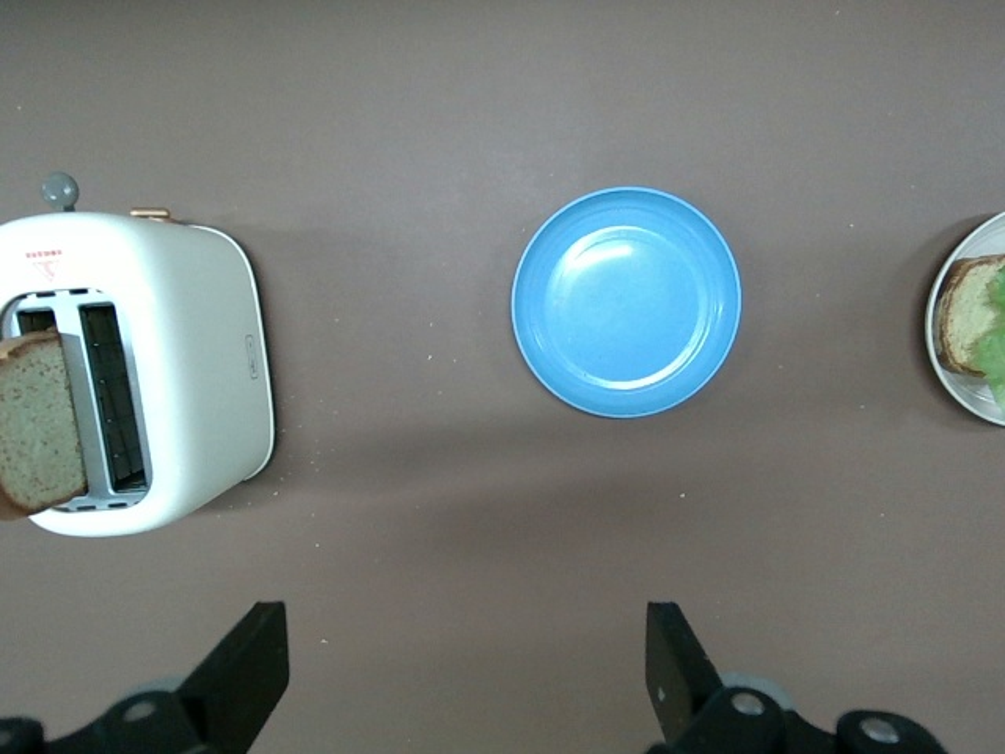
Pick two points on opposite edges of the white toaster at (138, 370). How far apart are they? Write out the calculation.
Physical size ≈ 21.1 cm
Edges: (112, 216), (164, 524)
Size in the image = √((164 - 112)² + (524 - 216)²) = 312 px
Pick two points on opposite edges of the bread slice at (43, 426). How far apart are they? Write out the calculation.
Physical size ≈ 11.2 cm
Edges: (43, 333), (43, 509)
Size in the image = 509 - 333 = 176 px
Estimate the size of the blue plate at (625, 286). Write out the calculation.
Physical size ≈ 20.0 cm
Edges: (626, 187), (626, 417)
Size in the image = 417 - 187 = 230 px
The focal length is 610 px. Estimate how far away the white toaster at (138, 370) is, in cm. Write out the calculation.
Depth = focal length · physical size / size in the image = 610 · 21.1 / 312 = 41.3 cm
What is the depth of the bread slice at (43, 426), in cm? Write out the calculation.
Depth = focal length · physical size / size in the image = 610 · 11.2 / 176 = 38.8 cm
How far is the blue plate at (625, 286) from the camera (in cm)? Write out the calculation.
Depth = focal length · physical size / size in the image = 610 · 20.0 / 230 = 53.0 cm
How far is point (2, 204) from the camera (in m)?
0.55
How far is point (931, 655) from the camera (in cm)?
59.6
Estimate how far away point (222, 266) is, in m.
0.49
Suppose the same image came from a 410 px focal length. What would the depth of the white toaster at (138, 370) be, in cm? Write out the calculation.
Depth = focal length · physical size / size in the image = 410 · 21.1 / 312 = 27.7 cm
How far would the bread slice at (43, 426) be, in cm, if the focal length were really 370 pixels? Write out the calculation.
Depth = focal length · physical size / size in the image = 370 · 11.2 / 176 = 23.5 cm
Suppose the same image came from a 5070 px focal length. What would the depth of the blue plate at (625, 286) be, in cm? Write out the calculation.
Depth = focal length · physical size / size in the image = 5070 · 20.0 / 230 = 440.9 cm
